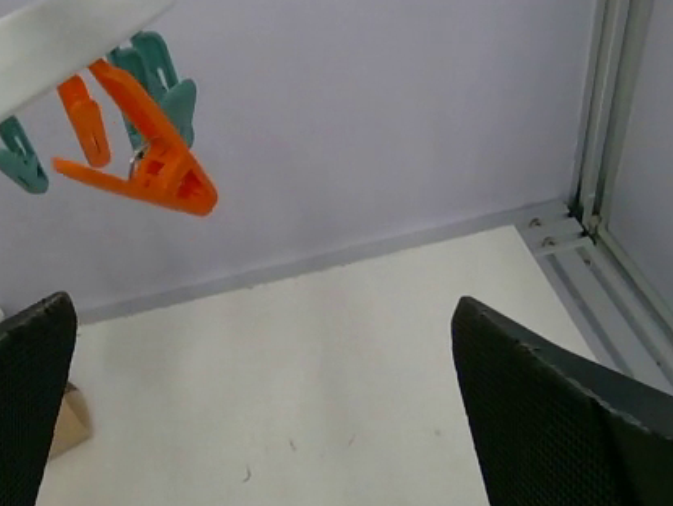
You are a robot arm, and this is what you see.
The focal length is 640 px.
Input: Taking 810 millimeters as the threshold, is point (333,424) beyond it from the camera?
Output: No
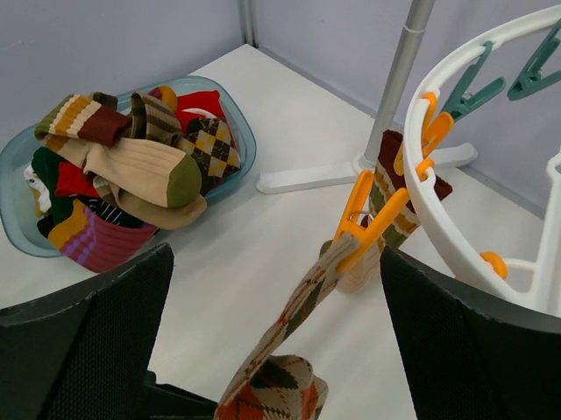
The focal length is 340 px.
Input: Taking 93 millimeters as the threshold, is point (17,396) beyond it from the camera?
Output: No
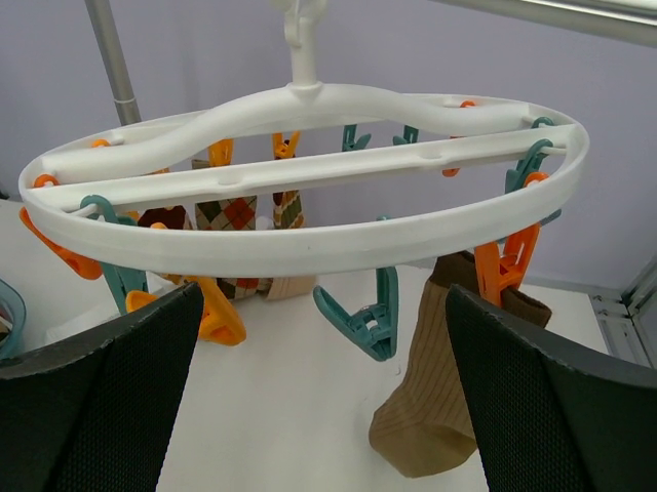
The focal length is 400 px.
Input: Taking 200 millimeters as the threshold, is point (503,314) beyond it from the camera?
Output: No
